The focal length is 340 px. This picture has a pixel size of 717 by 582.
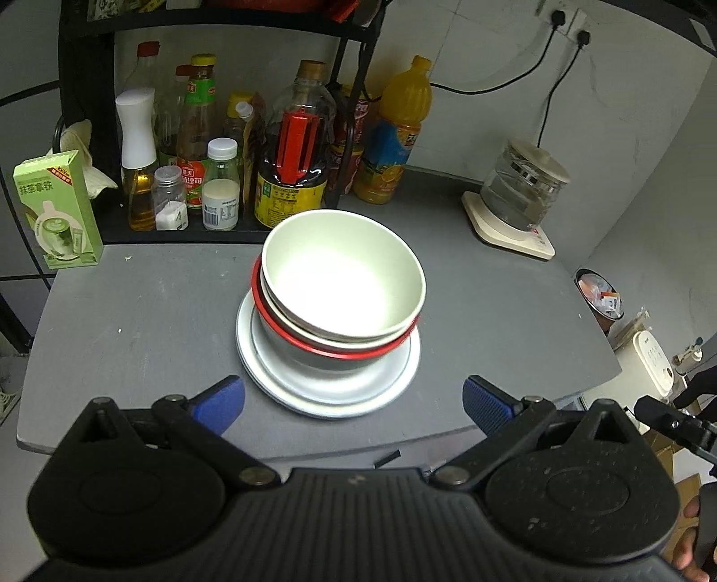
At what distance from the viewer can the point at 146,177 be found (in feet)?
1.15

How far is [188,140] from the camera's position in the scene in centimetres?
36.3

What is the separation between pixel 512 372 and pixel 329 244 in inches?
12.43

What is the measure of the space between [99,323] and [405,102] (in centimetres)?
53.3

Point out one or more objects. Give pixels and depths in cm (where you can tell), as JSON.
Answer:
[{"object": "cream bowl", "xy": [343, 273], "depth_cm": 34.1}, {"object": "grey table", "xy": [135, 323], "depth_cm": 33.0}, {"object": "red-rimmed bowl", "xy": [331, 355], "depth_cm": 26.4}, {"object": "black wire rack", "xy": [85, 90]}, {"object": "orange juice bottle", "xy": [397, 134], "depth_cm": 49.1}, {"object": "green carton", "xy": [56, 211]}]

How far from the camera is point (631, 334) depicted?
2.603 ft

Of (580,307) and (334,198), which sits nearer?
(334,198)

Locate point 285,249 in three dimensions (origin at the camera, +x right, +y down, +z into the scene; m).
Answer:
(-0.066, -0.045, 0.305)

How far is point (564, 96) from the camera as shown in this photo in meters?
0.54

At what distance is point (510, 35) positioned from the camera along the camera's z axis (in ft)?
1.39

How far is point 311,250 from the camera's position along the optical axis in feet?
1.07

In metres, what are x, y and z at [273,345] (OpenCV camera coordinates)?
(-0.080, 0.047, 0.311)

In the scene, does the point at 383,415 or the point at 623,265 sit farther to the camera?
the point at 623,265

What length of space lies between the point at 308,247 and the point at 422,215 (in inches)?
14.71

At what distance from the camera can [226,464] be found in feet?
0.20

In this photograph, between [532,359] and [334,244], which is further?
[532,359]

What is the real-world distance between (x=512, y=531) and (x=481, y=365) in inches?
16.30

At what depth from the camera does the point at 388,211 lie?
1.989 feet
